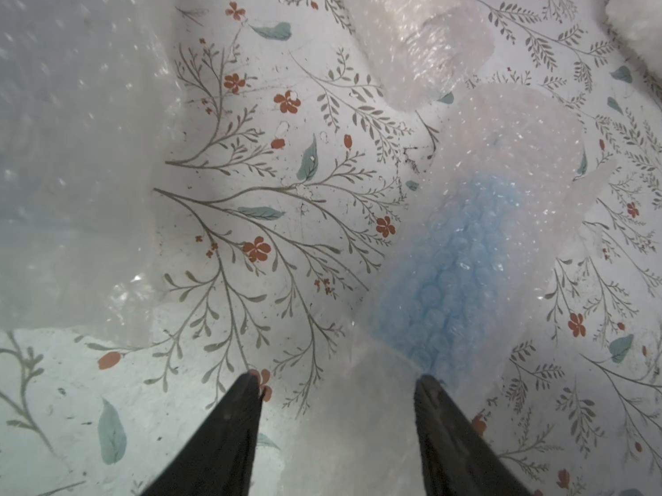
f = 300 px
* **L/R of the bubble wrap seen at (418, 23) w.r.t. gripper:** right
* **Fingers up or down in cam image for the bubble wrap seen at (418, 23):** up
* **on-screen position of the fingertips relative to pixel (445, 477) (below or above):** above
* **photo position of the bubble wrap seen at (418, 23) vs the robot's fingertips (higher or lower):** higher
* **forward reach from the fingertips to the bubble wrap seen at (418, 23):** 14 cm
